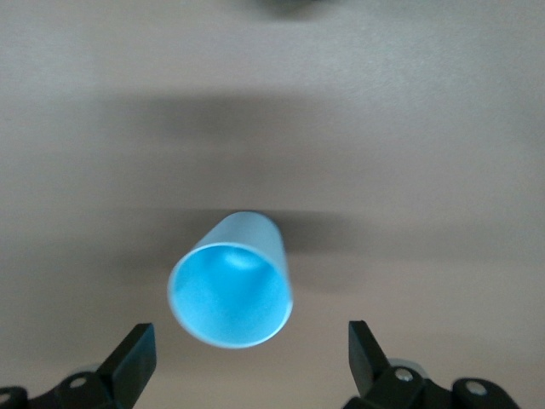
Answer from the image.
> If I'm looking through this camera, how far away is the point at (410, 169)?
24.8 centimetres
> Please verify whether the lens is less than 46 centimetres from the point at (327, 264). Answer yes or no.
Yes
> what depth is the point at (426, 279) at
27.9 centimetres
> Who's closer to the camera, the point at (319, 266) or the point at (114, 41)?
The point at (114, 41)
